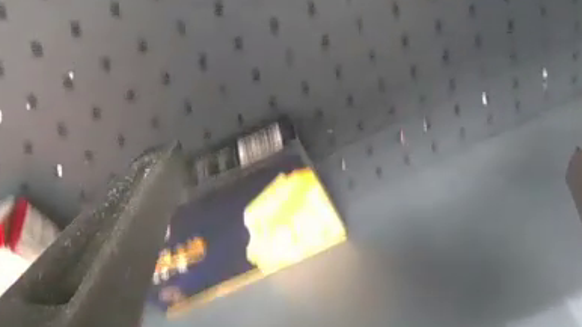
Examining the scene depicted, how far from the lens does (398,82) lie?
35.2 centimetres

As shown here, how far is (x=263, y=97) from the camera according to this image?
33.9 cm

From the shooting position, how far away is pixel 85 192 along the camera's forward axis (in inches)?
14.02

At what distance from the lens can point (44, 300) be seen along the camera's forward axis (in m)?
0.077

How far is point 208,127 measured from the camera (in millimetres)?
345

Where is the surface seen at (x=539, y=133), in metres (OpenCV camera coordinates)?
(0.200, -0.025, 0.385)

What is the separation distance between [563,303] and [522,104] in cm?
16.6

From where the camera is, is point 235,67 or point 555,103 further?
point 555,103

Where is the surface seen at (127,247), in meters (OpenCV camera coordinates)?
(-0.029, 0.015, 0.090)

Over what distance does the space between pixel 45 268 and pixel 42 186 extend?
293mm

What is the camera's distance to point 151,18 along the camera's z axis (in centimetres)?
29.1

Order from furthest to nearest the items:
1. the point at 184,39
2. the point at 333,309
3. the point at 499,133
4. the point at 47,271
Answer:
the point at 499,133, the point at 333,309, the point at 184,39, the point at 47,271

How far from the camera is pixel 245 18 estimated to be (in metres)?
0.302

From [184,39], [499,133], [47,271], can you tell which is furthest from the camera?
[499,133]

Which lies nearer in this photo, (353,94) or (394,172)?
(353,94)

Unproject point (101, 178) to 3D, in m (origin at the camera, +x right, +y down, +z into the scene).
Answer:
(-0.128, 0.011, 0.352)

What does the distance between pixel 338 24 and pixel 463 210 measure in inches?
6.53

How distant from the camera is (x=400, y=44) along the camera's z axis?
33.4cm

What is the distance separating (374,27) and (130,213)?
26.3cm

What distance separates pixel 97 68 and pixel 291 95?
0.120 metres

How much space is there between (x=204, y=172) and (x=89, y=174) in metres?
0.079

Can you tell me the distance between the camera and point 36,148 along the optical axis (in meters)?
0.327

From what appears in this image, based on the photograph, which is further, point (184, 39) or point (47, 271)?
point (184, 39)
